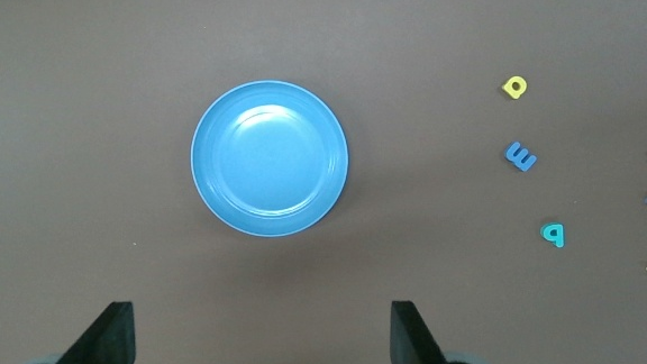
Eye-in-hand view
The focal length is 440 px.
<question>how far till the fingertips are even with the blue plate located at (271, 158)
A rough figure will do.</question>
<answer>That'd be 40 centimeters.</answer>
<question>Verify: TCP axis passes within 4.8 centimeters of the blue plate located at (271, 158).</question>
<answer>Yep.</answer>
